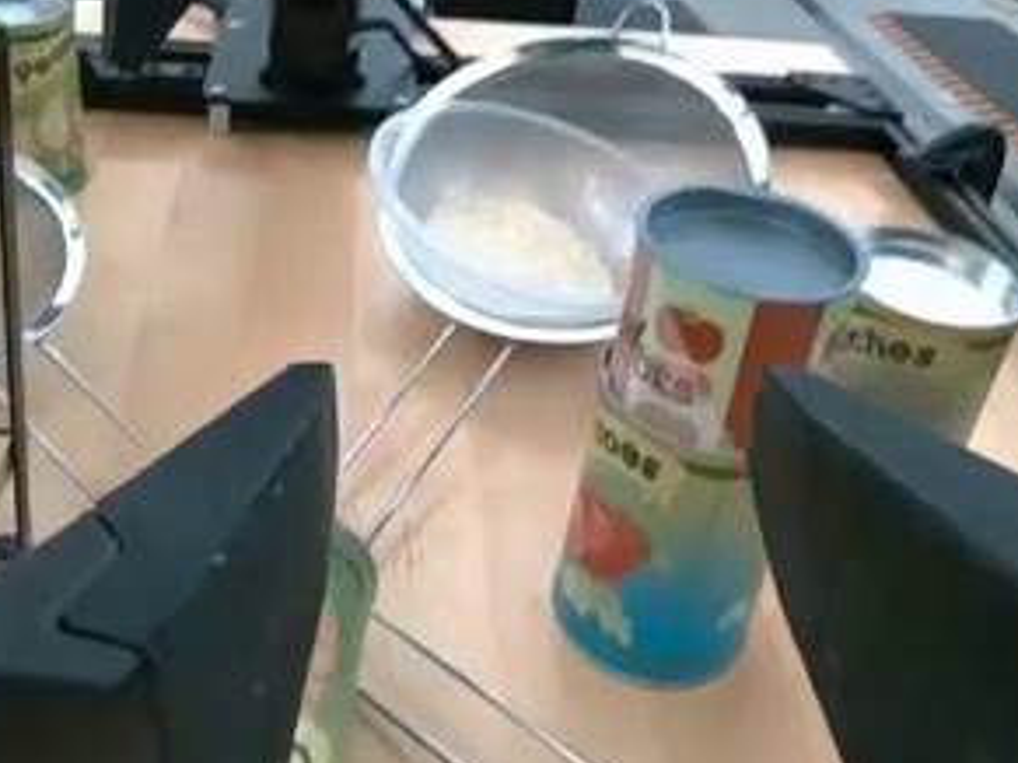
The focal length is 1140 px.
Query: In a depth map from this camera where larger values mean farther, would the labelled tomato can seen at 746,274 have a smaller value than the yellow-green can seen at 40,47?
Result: Yes
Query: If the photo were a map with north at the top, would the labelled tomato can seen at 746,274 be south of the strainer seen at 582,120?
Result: Yes
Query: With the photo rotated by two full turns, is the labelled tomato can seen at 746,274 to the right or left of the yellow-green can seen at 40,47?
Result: Right
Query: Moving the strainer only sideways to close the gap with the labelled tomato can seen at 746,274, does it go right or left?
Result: Right
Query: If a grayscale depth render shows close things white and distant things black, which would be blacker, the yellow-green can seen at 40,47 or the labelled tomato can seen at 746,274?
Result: The yellow-green can
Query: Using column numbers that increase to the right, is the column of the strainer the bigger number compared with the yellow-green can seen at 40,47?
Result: Yes
